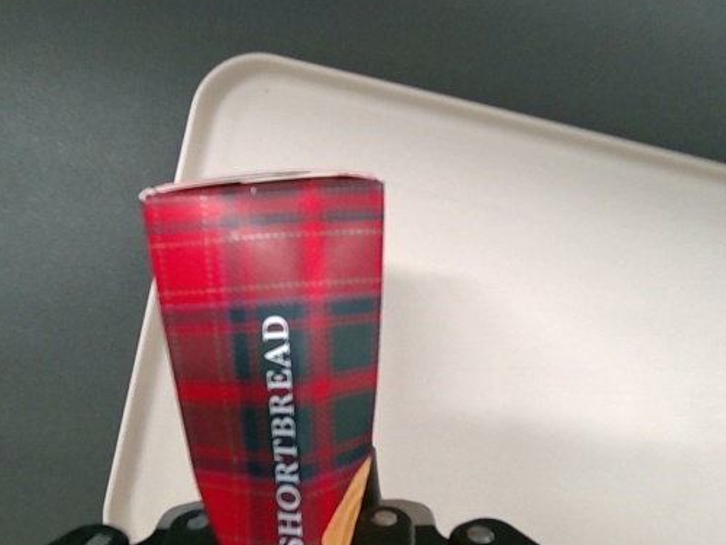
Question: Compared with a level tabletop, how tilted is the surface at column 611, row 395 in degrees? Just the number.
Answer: 0

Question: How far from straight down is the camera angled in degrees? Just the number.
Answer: 8

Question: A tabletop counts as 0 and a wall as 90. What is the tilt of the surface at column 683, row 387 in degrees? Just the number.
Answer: 0

